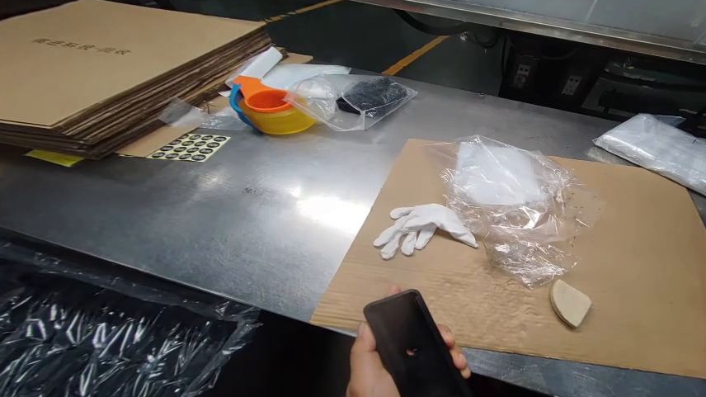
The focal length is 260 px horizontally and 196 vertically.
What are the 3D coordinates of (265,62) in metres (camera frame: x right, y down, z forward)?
(-0.156, -0.372, 0.711)

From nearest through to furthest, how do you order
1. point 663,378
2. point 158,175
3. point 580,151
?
point 663,378 → point 580,151 → point 158,175

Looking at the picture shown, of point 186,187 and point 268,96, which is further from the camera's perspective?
point 268,96

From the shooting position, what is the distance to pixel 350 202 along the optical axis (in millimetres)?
450

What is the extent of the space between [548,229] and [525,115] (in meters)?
0.396

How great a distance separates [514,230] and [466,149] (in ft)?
0.721

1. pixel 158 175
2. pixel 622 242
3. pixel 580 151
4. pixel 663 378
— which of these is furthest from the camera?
pixel 158 175

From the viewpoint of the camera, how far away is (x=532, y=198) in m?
0.350

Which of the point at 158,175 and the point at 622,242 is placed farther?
the point at 158,175

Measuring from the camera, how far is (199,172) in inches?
22.33

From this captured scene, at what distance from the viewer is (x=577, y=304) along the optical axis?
0.224 metres

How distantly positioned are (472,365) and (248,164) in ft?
1.729

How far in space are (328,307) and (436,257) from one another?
15.2 centimetres

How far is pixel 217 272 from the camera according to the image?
41.8cm

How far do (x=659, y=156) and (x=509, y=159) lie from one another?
29.5cm

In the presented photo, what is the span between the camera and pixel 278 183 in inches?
20.20

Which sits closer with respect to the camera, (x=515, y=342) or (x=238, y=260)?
(x=515, y=342)

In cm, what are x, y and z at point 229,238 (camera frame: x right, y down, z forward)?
(-15.6, 7.7, 45.4)

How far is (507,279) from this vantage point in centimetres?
28.6

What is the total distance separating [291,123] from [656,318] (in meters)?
0.721

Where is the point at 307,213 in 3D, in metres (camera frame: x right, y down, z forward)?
(-0.060, 0.031, 0.453)

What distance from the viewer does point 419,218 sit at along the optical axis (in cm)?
36.5

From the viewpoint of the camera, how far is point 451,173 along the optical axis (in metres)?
0.400
